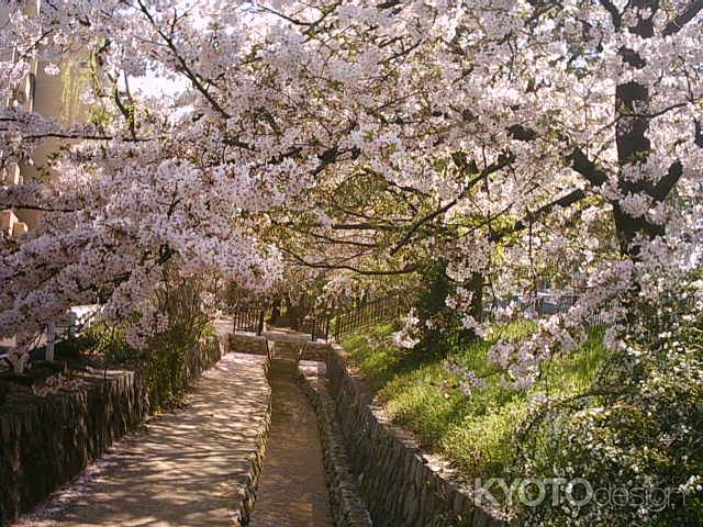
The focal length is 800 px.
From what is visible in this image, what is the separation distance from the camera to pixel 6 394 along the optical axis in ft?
22.4

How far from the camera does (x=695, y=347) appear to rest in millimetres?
4352

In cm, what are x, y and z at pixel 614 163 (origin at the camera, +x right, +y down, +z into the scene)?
(240, -92, 727)

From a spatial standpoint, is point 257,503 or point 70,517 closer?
point 70,517

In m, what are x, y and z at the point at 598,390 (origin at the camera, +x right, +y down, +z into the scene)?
(1.45, 0.75, 4.70)

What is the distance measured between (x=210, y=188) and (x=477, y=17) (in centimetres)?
308

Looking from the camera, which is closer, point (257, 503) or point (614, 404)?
point (614, 404)

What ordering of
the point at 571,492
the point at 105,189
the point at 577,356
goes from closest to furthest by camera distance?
the point at 571,492
the point at 105,189
the point at 577,356

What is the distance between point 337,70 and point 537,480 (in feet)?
11.5

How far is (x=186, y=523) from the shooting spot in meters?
6.55

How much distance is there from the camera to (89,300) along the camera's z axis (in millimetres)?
5172

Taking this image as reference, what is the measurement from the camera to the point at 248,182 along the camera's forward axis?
499 cm

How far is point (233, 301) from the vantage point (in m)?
20.9

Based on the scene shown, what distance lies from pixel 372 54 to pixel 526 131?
1.53 m

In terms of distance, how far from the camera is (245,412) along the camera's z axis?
12883 millimetres

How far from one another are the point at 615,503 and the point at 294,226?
603 cm

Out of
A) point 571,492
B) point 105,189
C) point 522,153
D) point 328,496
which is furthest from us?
point 328,496

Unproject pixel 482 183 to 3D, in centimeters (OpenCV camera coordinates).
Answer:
(143, -87, 867)

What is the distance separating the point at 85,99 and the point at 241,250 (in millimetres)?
4335

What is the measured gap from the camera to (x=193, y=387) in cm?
1482

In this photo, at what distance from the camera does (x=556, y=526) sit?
13.0 feet

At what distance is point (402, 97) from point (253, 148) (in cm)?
169
